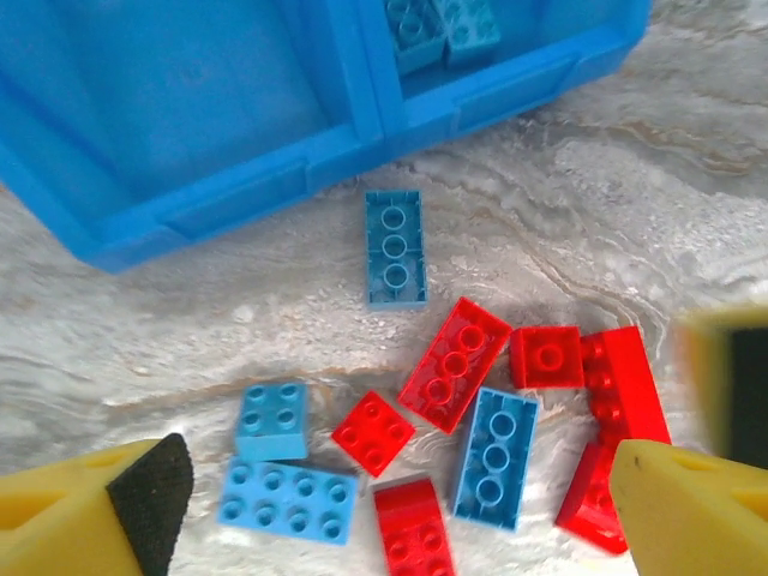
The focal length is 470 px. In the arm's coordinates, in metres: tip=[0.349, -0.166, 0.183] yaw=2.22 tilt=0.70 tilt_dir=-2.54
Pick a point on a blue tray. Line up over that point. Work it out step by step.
Blue tray: pixel (180, 132)
Spot straight below the gripper: (384, 433)
Gap right in the picture: about -0.123 m
Gap up in the picture: about 0.172 m
Picture right, in the arm's axes = (cos(yaw), sin(yaw)) = (cos(2.22), sin(2.22)) = (-0.605, 0.797)
Picture up, in the arm's axes = (-sin(yaw), cos(yaw)) = (-0.797, -0.605)
Move = gap right * picture right + gap up * picture up = -0.123 * (-0.605, 0.797) + 0.172 * (-0.797, -0.605) = (-0.063, -0.202) m
New position = tip + move = (0.349, -0.166) + (-0.063, -0.202) = (0.286, -0.368) m
Length of the move = sqrt((-0.063)^2 + (-0.202)^2) = 0.212 m
Lined up before the move (within 0.02 m)? 0.212 >= 0.02, so no
